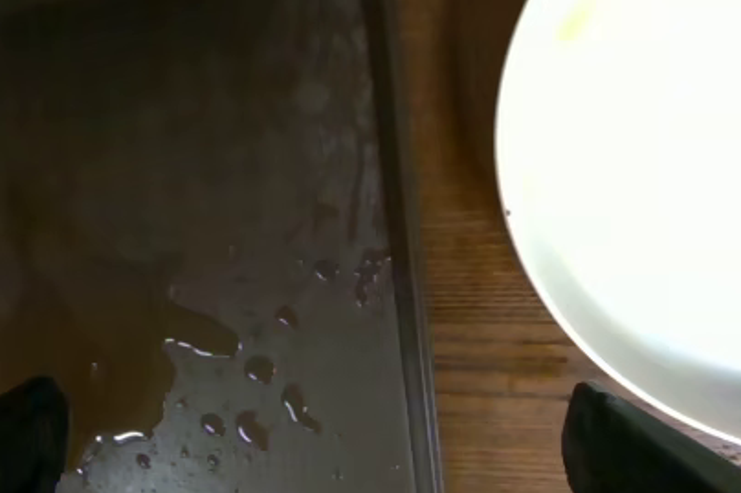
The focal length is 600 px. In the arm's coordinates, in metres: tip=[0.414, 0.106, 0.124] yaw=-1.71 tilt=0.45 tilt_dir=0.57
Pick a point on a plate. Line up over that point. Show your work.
Plate: at (703, 103)
Going straight down, the gripper lands at: (420, 255)
Offset right in the picture ≈ 0.086 m
Offset up in the picture ≈ 0.054 m
Picture right, in the arm's axes = (cos(yaw), sin(yaw)) = (cos(-1.71), sin(-1.71)) = (-0.139, -0.990)
Picture up, in the arm's axes = (-sin(yaw), cos(yaw)) = (0.990, -0.139)
Move = offset right × picture right + offset up × picture up = 0.086 × (-0.139, -0.990) + 0.054 × (0.990, -0.139) = (0.042, -0.093) m
Goal = tip + move = (0.414, 0.106) + (0.042, -0.093) = (0.456, 0.013) m
Distance to move = √(0.042² + (-0.093)²) = 0.102 m
Already lined up (within 0.02 m)? 0.102 ≥ 0.02, so no
